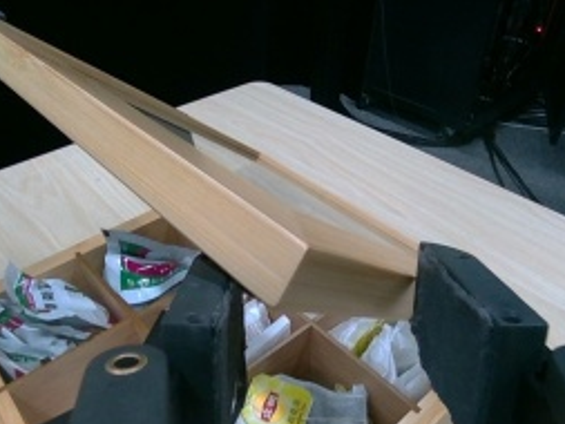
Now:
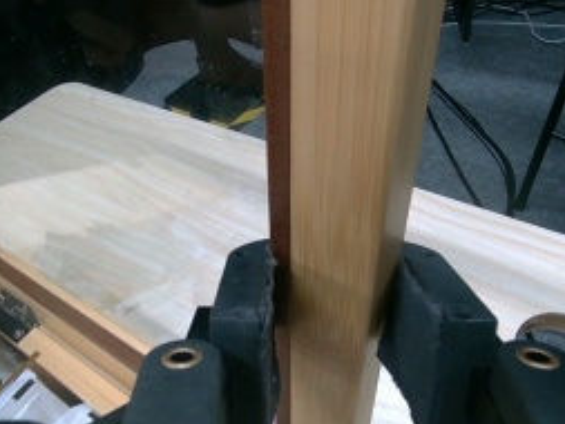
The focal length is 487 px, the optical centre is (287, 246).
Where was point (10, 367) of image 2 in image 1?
hidden
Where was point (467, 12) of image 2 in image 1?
[560, 121]
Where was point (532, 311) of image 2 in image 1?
out of view
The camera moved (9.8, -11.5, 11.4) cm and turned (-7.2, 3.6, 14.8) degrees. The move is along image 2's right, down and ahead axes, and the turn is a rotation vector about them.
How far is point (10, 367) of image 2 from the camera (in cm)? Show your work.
Same point in image 1: hidden, so can't triangulate
Depth by eye ≈ 23.7 cm
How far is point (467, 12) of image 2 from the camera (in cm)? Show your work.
Same point in image 1: (560, 121)
Lens distortion: small
Corrected for the turn = (560, 121) rotated by (7.2, -3.6, -14.8) degrees = (485, -5)
Parallax in x = 485 - 467 = 18 px
Pixels from centre = 485 - 287 = 198 px
Depth = (focal length * move right - pixels from centre * move ahead) / parallax = (487 * 9.8 - 198 * 11.4) / 18 = (4772.6 - 2257.2) / 18 = 2515.4 / 18 = 139.7 cm
